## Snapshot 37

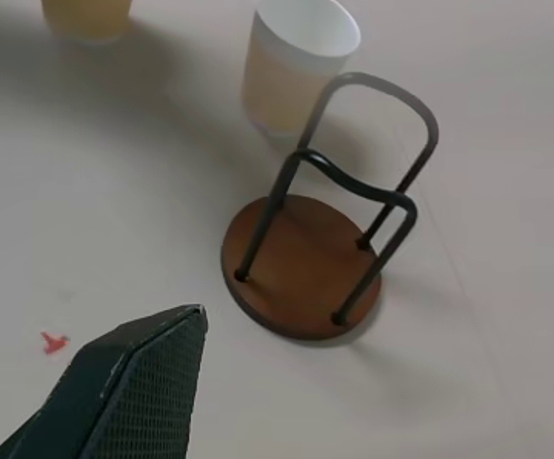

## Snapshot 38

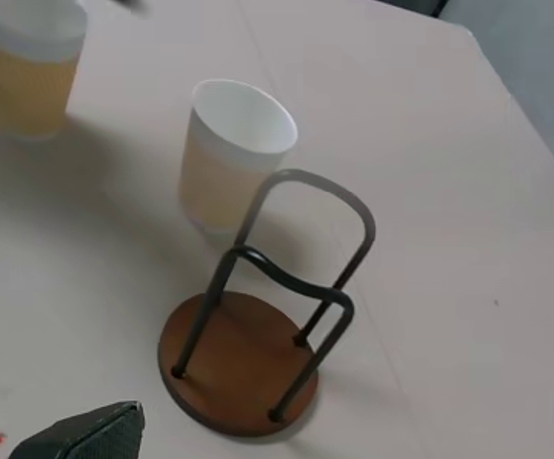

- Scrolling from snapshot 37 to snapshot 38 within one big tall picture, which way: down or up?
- up
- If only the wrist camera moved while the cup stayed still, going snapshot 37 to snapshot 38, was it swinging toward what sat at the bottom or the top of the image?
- the top
